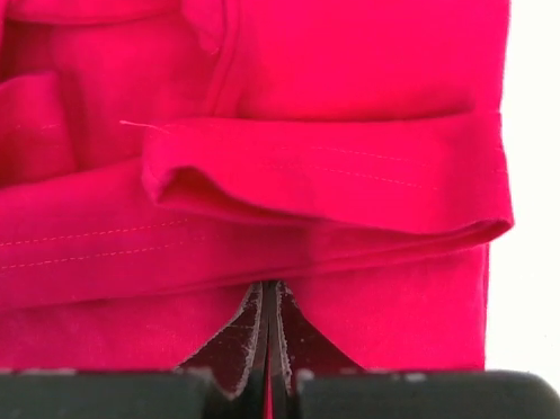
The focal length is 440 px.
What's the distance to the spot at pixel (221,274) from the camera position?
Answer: Estimated at 0.134 metres.
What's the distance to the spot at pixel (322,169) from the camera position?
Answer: Estimated at 0.125 metres.
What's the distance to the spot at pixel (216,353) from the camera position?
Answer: Estimated at 0.084 metres.
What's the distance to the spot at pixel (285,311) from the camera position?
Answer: Estimated at 0.110 metres.
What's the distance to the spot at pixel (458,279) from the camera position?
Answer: Estimated at 0.144 metres.
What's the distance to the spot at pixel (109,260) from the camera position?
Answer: Estimated at 0.132 metres.
